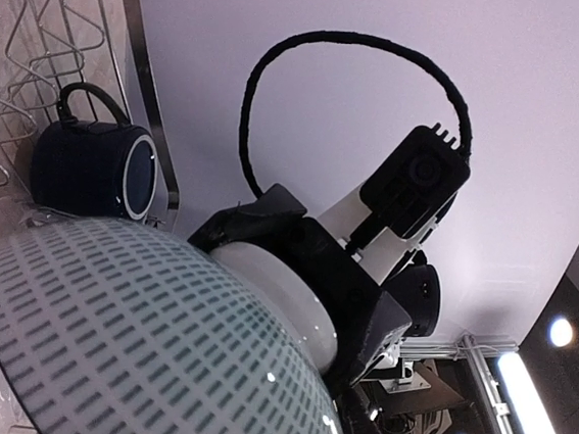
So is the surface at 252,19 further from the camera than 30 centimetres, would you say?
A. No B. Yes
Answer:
B
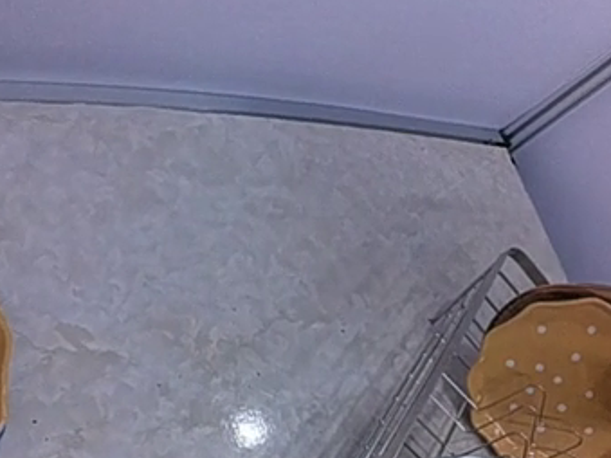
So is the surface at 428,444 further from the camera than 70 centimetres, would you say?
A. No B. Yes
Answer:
A
